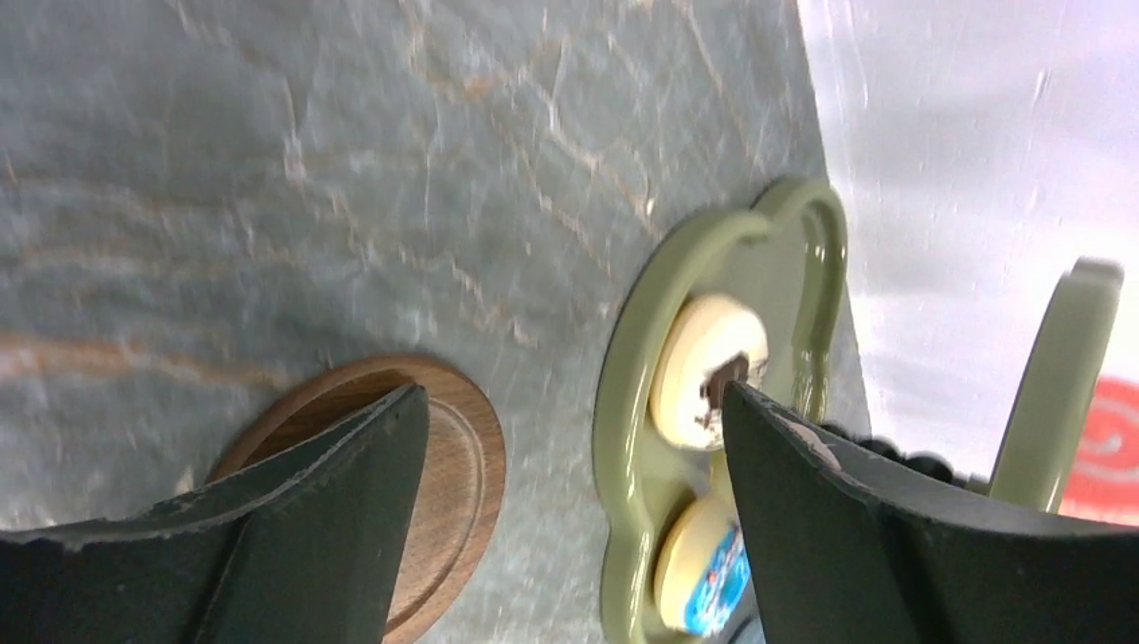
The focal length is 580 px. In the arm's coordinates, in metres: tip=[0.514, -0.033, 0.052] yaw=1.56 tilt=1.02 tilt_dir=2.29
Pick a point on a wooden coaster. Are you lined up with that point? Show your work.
Wooden coaster: pixel (464, 468)
Going straight down, the gripper lands at: (470, 363)
Gap right in the picture ≈ -0.008 m
Gap up in the picture ≈ -0.031 m
Picture right, in the arm's axes = (cos(yaw), sin(yaw)) = (cos(1.56), sin(1.56)) = (0.011, 1.000)
Picture up, in the arm's axes = (-sin(yaw), cos(yaw)) = (-1.000, 0.011)
Move = gap right × picture right + gap up × picture up = -0.008 × (0.011, 1.000) + (-0.031) × (-1.000, 0.011) = (0.031, -0.008) m
Target = tip + move = (0.514, -0.033) + (0.031, -0.008) = (0.545, -0.041) m
Length of the move = √(0.031² + (-0.008)²) = 0.032 m
Lined up (within 0.02 m)? 0.032 ≥ 0.02, so no
